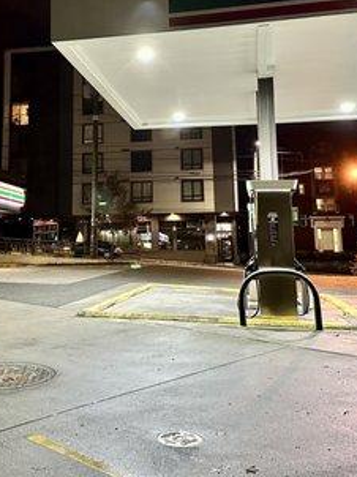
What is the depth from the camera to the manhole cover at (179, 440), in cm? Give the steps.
Edge pixels: (157, 439), (202, 439)
True size across the line of sight ≈ 31.6 cm
Apparent size = 202 - 157 = 45 px
Focal length ≈ 580 px
Depth = focal length × true size / apparent size = 580 × 31.6 / 45 = 407.3 cm
